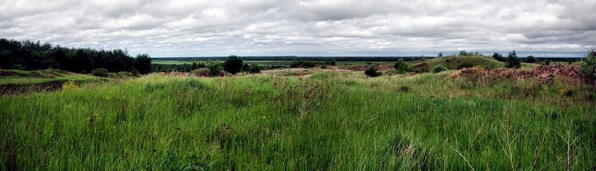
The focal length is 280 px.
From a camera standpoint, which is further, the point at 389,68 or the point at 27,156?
the point at 389,68

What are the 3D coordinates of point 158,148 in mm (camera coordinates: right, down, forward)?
(-1404, 628, 2787)

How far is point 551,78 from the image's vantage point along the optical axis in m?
9.59

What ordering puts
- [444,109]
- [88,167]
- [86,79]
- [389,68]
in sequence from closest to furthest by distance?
[88,167] → [444,109] → [86,79] → [389,68]

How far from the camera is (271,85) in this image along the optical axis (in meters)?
9.29

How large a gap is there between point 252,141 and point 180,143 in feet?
2.48

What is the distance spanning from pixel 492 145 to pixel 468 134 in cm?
41

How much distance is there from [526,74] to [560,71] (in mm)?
1151

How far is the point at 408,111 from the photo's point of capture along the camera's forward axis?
5.21 meters

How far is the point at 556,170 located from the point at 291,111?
3.38 meters

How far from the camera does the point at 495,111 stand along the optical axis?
517cm

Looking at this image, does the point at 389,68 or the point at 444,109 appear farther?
the point at 389,68

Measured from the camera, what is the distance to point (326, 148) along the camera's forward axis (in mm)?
2953

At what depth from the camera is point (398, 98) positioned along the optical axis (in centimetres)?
686

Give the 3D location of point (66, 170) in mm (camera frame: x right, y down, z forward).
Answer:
(-1937, 714, 2326)

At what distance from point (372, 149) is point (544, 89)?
359 inches

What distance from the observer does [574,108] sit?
549 centimetres

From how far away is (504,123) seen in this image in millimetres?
4254

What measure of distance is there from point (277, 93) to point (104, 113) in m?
3.78

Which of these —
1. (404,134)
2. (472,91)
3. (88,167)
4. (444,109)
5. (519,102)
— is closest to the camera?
(88,167)

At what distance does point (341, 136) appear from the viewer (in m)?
3.35

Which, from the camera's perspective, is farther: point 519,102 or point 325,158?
point 519,102

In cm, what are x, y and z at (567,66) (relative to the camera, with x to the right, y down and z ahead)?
(1219, -86, 1259)
